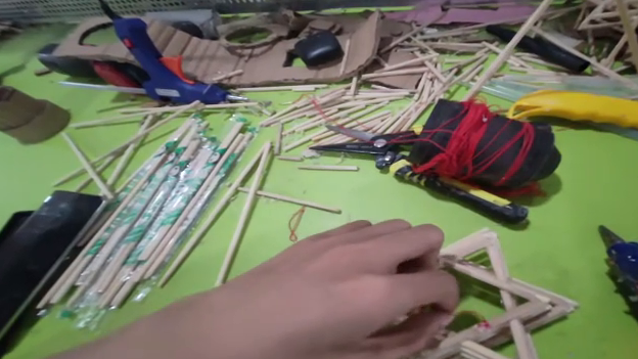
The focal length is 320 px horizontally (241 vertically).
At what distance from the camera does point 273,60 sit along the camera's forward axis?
0.409 m

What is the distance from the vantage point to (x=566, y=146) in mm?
240

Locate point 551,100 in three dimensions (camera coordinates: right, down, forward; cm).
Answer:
(19.4, -8.7, 24.5)

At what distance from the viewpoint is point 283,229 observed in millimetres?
270

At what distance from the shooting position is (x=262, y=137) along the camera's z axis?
0.343 m

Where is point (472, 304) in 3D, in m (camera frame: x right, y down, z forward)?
(0.102, 0.110, 0.194)

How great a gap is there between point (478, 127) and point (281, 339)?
18.4 cm

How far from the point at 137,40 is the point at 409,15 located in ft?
1.024

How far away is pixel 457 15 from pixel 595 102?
22.9cm

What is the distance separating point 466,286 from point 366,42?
32.5 centimetres

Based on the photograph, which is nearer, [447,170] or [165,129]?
[447,170]

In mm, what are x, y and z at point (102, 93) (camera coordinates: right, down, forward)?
(-286, -152, 487)

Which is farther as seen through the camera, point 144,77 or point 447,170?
point 144,77

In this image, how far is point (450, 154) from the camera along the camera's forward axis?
0.650 ft

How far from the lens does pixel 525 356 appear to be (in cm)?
13.8

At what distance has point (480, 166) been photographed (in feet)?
0.663

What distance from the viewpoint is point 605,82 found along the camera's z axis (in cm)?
25.9

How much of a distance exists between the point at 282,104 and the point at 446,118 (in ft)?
0.715

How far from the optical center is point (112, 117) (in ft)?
1.453

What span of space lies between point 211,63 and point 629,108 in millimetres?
442
